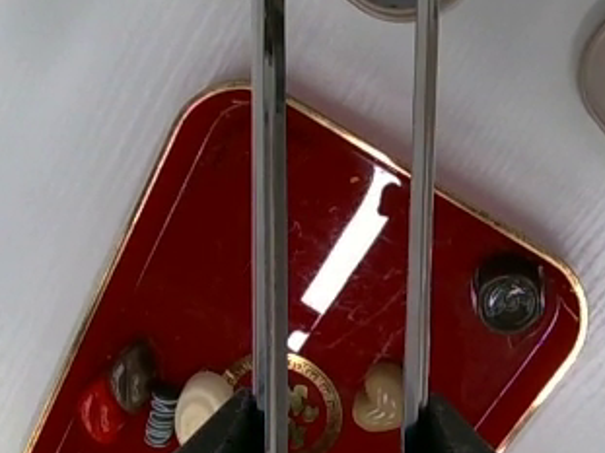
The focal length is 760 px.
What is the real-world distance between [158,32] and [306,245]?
0.10 metres

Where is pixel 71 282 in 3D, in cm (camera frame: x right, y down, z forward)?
(-9.7, 2.4, 32.7)

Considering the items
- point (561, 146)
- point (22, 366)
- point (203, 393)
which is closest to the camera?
point (561, 146)

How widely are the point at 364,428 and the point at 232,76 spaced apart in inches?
5.79

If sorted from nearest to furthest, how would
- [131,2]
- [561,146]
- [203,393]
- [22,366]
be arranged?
[561,146]
[131,2]
[203,393]
[22,366]

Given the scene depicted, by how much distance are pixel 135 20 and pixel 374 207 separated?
111 millimetres

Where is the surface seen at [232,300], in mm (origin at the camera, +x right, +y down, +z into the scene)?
(-28, 30, 311)

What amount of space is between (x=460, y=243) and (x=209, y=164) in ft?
0.33

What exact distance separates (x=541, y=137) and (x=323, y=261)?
93 millimetres

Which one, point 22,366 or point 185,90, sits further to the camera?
point 22,366

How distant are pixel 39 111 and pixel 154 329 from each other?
0.10 m

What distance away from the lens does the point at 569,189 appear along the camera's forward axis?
274 millimetres

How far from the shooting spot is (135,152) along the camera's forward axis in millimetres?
306

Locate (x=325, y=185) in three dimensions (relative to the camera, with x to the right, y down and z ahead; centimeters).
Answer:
(0.9, -1.5, 29.1)

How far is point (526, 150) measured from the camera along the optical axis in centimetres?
27.4

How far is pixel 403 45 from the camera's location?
0.27 meters

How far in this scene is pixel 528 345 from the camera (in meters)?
0.29

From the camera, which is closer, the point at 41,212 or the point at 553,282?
the point at 553,282

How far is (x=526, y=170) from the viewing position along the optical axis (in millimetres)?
275

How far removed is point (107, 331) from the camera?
325 millimetres

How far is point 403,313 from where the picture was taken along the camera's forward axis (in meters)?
0.30

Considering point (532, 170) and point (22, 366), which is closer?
point (532, 170)

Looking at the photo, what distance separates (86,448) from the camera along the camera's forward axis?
1.124 feet
